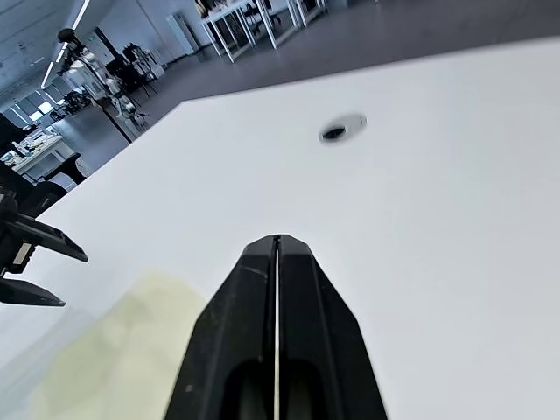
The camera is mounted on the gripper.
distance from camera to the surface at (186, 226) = 13.7 inches
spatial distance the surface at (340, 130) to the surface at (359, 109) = 1.7 inches
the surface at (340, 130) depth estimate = 13.5 inches
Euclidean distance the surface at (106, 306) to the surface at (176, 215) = 5.5 inches
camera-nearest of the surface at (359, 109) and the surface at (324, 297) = the surface at (324, 297)
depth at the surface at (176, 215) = 14.8 inches
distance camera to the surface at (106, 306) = 11.8 inches
